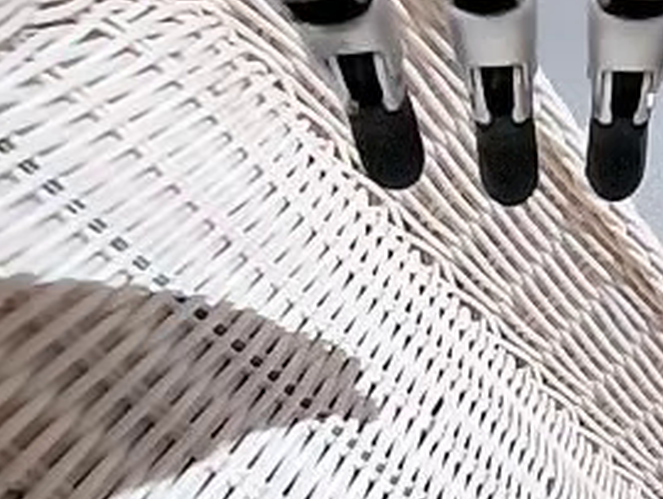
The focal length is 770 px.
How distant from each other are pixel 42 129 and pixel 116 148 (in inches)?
0.64

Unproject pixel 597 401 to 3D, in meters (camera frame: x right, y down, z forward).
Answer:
(0.100, 0.056, 0.277)

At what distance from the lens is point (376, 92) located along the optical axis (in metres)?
0.131

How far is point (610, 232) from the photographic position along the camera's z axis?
258mm

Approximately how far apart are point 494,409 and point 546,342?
3.8 cm

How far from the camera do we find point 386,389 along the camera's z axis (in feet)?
0.731

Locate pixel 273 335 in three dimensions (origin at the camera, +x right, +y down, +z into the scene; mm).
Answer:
(-15, 23, 208)

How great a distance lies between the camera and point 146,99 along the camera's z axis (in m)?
0.223

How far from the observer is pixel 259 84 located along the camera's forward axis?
254 millimetres

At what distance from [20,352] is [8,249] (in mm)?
23

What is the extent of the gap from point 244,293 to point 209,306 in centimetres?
1.2

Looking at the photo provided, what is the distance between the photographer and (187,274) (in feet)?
0.661

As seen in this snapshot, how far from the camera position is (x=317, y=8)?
111mm

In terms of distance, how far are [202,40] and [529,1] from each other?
148mm

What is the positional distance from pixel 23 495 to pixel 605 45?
12.6 centimetres

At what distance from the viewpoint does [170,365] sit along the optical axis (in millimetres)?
184

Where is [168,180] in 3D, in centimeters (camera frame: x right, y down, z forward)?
(-3.8, -1.5, 21.4)

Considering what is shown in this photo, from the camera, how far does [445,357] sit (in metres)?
0.248

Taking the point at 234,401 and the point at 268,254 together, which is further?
the point at 268,254
